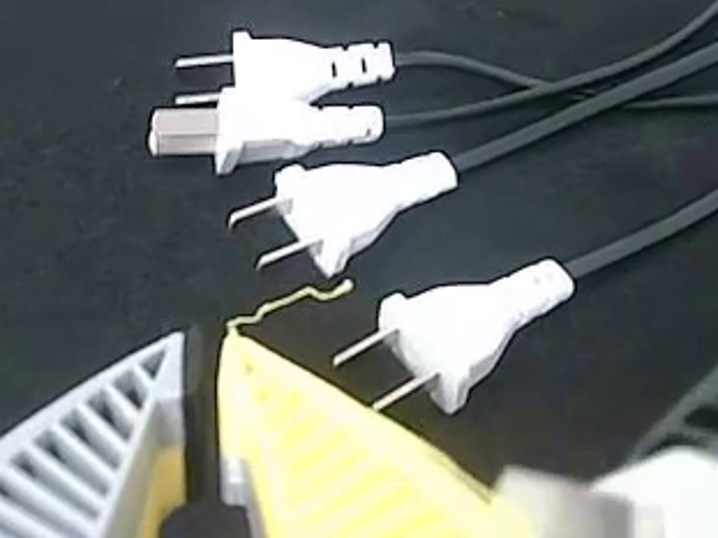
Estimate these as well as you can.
What's the distance to the spot at pixel (488, 324) from the camera position in cm? Digits only. -> 22.4
What's the camera depth reading for the spot at pixel (305, 391) in cm? Digits only. -> 12.4
The spot at pixel (626, 88): more than 53 cm from the lens or not? (yes/no) -> no
Does the gap between the lens and the spot at pixel (192, 56) exceed 38 cm? (yes/no) -> no
Estimate depth: the spot at pixel (654, 273). I need it in cm. Digits only. -> 23.8
